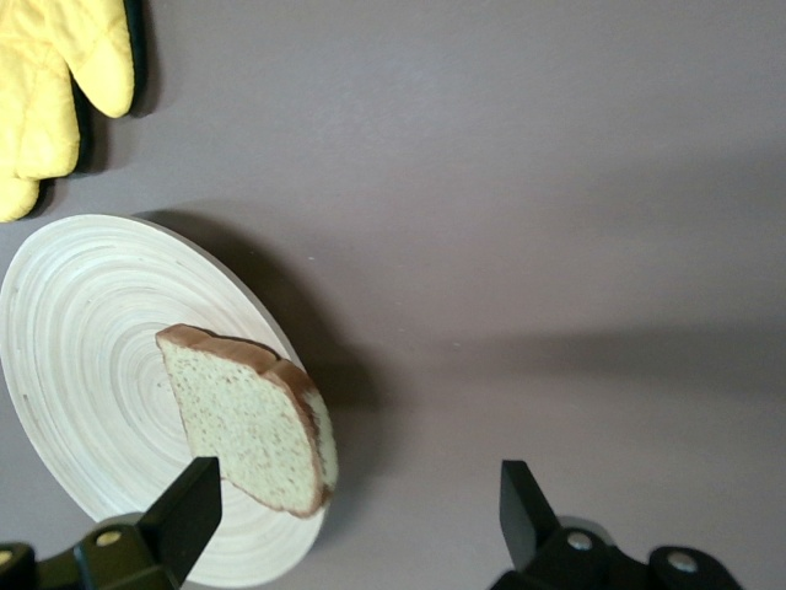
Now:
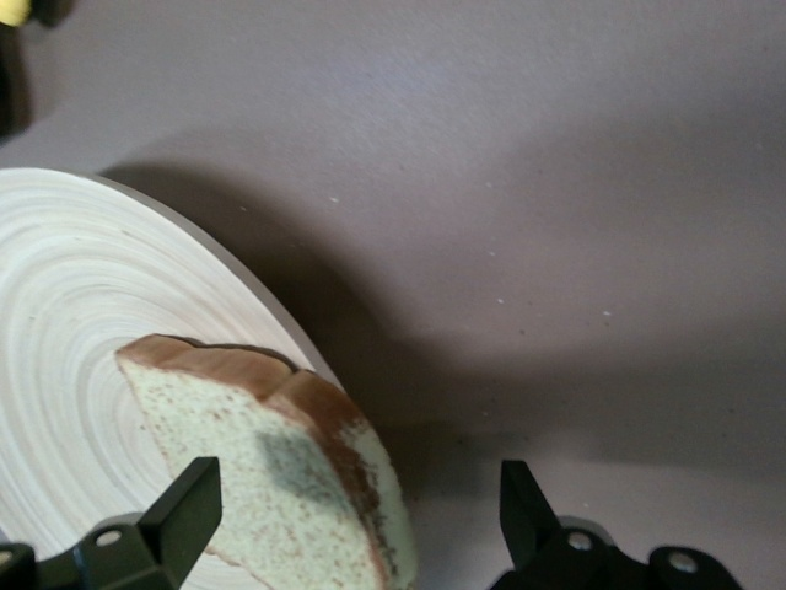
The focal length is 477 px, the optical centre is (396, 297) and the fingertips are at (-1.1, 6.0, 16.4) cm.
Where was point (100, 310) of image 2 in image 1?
[143, 303]
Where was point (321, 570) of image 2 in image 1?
[282, 474]
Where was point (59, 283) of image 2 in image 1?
[116, 282]
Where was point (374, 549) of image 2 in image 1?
[315, 458]
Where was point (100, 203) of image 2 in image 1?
[155, 240]
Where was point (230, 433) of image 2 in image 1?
[235, 391]
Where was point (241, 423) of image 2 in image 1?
[244, 386]
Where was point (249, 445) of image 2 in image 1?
[248, 399]
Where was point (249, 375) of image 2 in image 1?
[253, 359]
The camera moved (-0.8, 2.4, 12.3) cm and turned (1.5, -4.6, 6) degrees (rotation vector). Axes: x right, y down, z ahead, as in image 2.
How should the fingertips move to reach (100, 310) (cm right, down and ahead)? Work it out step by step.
Same point in image 1: (143, 303)
Lens distortion: small
Corrected for the turn = (143, 303) rotated by (-1.5, 4.6, -6) degrees = (192, 339)
Disparity in x = 192 - 100 = 92 px
Pixels from centre = 192 - 396 = -204 px
Depth = (focal length · move right - pixels from centre · move ahead) / disparity = (477 · (-0.8) - (-204) · 12.3) / 92 = (-381.6 - (-2509.2)) / 92 = 2127.6 / 92 = 23.1 cm
Right of the camera ≈ -14.5 cm
Down from the camera ≈ 0.7 cm
From the fingertips = (right, down, depth) - fingertips = (-14.5, 0.7, 23.1) - (-1.1, 6.0, 16.4) = (-13.4, -5.3, 6.7) cm
If I closed now, would that point be between the fingertips? no
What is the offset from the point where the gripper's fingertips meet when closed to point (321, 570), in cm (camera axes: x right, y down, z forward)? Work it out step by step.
Same point in image 1: (282, 474)
Lens distortion: small
Corrected for the turn = (282, 474) rotated by (-1.5, 4.6, -6) degrees = (340, 495)
Disparity in y = 495 - 570 = -75 px
Pixels from centre = 495 - 297 = 198 px
Depth = (focal length · move down - pixels from centre · move ahead) / disparity = (477 · 2.4 - 198 · 12.3) / (-75) = (1144.8 - 2435.4) / (-75) = -1290.6 / (-75) = 17.2 cm
Right of the camera = (x - centre x) · depth / focal length = (321 - 396) · 17.2 / 477 = -2.7 cm
Down from the camera = (y - centre y) · depth / focal length = (570 - 297) · 17.2 / 477 = 9.8 cm
From the fingertips = (right, down, depth) - fingertips = (-2.7, 9.8, 17.2) - (-1.1, 6.0, 16.4) = (-1.6, 3.8, 0.8) cm
If I closed now, would that point be between the fingertips? no
